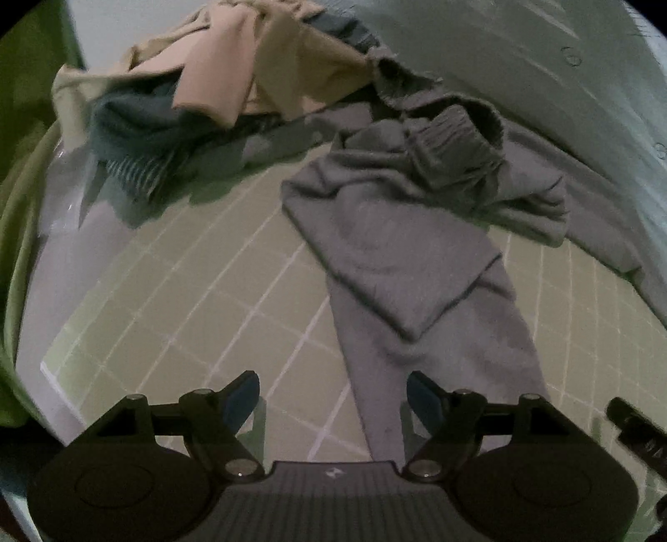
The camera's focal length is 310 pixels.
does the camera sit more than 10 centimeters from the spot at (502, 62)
Yes.
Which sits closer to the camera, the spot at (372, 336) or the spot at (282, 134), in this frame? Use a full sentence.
When the spot at (372, 336) and the spot at (282, 134) are compared by distance to the camera, the closer is the spot at (372, 336).
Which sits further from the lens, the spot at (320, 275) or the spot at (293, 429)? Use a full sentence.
Ranking the spot at (293, 429) and the spot at (320, 275) by depth, the farther comes out as the spot at (320, 275).
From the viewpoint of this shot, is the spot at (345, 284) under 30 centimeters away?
Yes.
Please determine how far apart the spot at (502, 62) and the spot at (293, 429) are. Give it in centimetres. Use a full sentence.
The 3D distance between the spot at (502, 62) and the spot at (293, 429) comes to 51.9 centimeters.
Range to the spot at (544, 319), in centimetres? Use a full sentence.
The estimated depth of the spot at (544, 319) from the camera is 20.9 centimeters.
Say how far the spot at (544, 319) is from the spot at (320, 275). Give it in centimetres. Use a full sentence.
Taking depth into account, the spot at (544, 319) and the spot at (320, 275) are 18.3 centimeters apart.
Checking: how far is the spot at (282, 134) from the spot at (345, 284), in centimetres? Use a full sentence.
The distance separating the spot at (282, 134) and the spot at (345, 284) is roughly 16.5 centimeters.
